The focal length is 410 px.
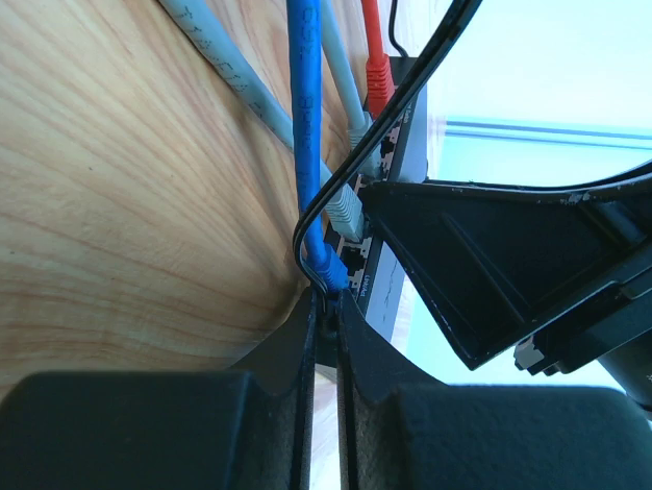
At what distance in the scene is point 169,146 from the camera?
7.7cm

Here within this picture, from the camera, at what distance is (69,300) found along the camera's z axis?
0.06 m

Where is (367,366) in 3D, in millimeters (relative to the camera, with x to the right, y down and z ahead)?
(8, 25, 82)

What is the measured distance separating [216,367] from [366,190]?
3.49 inches

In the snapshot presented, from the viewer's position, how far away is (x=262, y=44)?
10.3 centimetres

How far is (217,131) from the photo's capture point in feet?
0.30

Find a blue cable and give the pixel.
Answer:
(305, 121)

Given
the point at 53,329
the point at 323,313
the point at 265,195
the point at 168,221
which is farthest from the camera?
the point at 323,313

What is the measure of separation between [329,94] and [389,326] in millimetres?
125

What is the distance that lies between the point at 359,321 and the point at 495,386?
0.263ft

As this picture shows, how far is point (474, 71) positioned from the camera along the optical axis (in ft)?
2.06

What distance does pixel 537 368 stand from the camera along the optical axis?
5.66 inches

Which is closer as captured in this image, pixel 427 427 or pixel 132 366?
pixel 427 427

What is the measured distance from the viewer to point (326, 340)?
0.15 m

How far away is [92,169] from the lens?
62mm

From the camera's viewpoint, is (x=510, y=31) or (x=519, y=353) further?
(x=510, y=31)

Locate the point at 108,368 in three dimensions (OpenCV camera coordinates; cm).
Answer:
(-3.8, 2.2, 7.1)

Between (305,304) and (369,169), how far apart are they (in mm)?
71
